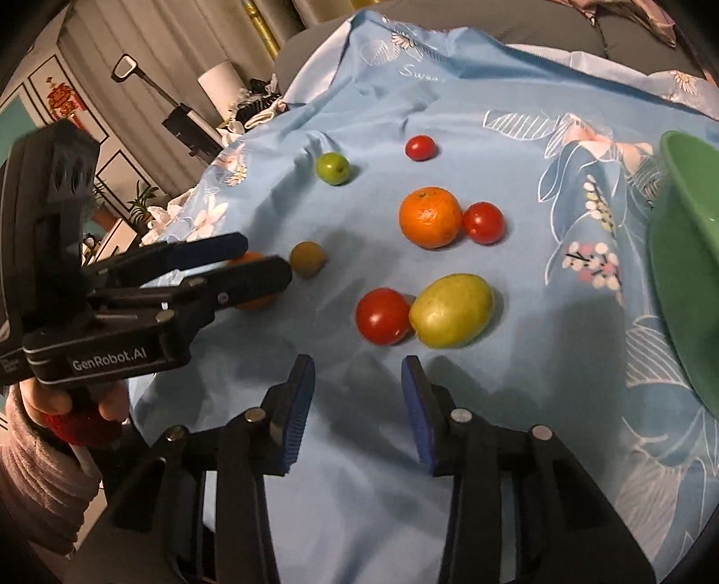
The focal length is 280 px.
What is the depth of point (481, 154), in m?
0.216
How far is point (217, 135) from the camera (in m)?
1.107
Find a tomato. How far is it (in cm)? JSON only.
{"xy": [383, 311], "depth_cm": 13.9}
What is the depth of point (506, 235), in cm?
16.5
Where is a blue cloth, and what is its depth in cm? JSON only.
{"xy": [575, 353], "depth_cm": 9.4}
